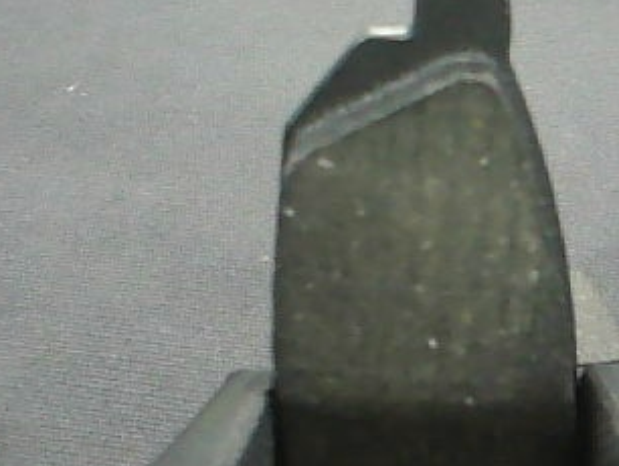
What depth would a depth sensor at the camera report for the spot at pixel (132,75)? 56.9 cm
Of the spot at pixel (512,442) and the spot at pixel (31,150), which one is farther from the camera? the spot at pixel (31,150)
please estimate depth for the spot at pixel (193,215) 48.2 cm
